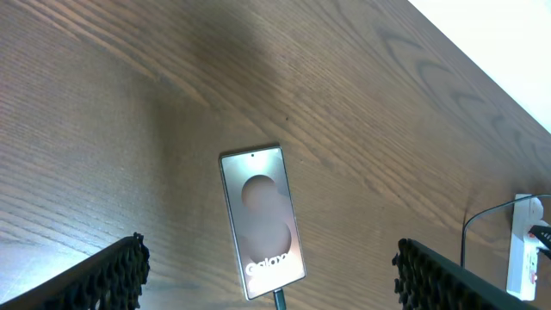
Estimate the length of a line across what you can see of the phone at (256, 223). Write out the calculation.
True size: about 7.8 cm
Edges: (231, 228), (294, 216)
Apparent size = sqrt((294 - 231)^2 + (228 - 216)^2) = 64 px
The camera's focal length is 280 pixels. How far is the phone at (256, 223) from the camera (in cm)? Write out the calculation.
Distance from the camera = focal length * true size / apparent size = 280 * 7.8 / 64 = 34.1 cm
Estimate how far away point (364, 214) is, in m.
0.404
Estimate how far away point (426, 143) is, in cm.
48.2
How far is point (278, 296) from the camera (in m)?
0.328
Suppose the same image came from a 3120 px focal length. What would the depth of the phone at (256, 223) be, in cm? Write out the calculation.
Distance from the camera = focal length * true size / apparent size = 3120 * 7.8 / 64 = 380.2 cm
